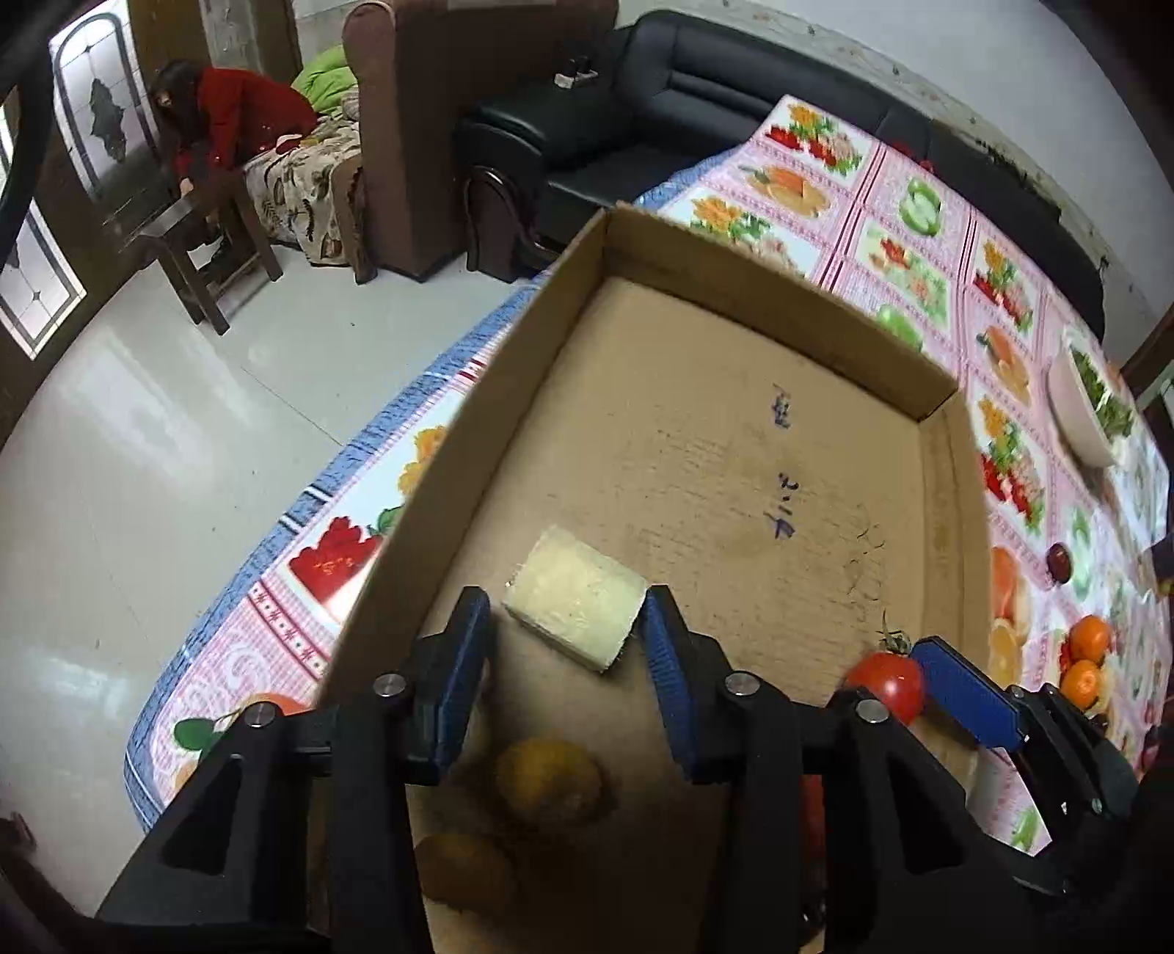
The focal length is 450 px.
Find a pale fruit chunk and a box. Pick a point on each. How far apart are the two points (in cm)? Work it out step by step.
Pale fruit chunk: at (572, 594), depth ≈ 10.9 cm
Box: at (715, 422), depth ≈ 17.5 cm
Offset in the image plane ≈ 7.9 cm
Depth offset = 17.5 − 10.9 = 6.6 cm
Straight-line distance = √(offset in the image plane² + depth offset²) = √(7.9² + 6.6²) = 10.3 cm
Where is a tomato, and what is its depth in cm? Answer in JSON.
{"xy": [890, 677], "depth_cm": 11.4}
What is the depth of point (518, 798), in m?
0.093
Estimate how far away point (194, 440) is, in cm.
102.7
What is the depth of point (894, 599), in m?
0.150
